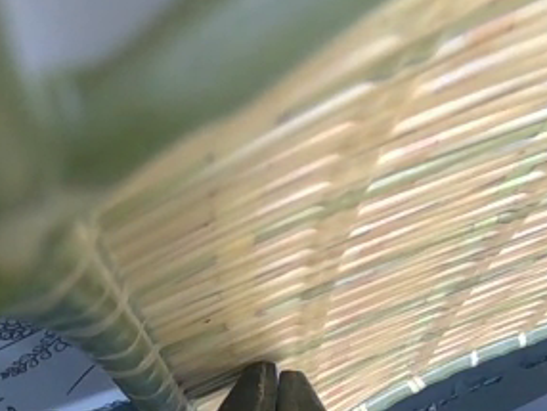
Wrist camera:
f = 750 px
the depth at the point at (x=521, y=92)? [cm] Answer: 10.7 cm.
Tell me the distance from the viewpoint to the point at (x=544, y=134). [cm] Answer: 11.9 cm.
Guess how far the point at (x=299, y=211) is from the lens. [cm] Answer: 10.9 cm.
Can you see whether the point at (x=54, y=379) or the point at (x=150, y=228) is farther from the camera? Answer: The point at (x=54, y=379).
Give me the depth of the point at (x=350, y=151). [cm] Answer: 10.2 cm.
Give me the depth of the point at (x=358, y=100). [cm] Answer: 9.4 cm.
